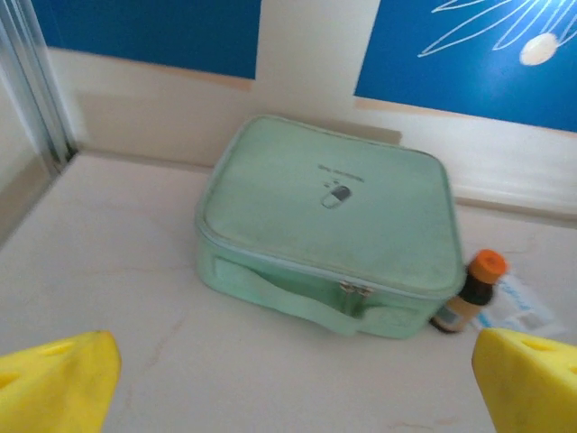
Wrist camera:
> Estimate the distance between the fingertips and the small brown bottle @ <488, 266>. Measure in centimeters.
The separation between the fingertips and the small brown bottle @ <488, 266> measures 28.3 centimeters.
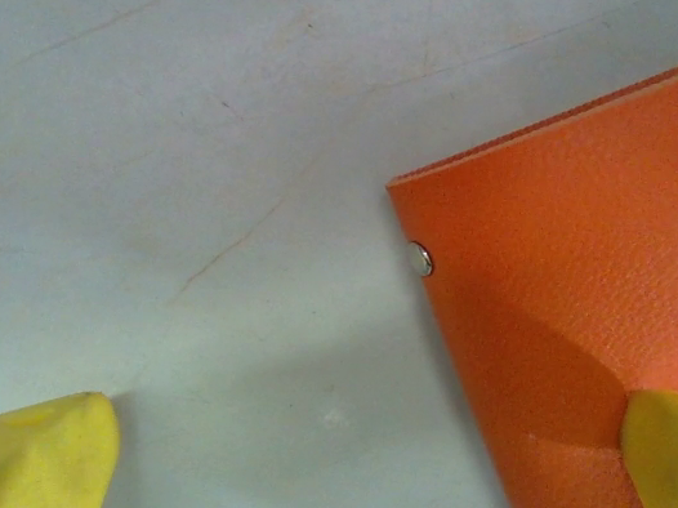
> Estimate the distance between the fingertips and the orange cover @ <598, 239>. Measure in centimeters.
The separation between the fingertips and the orange cover @ <598, 239> measures 5.1 centimeters.
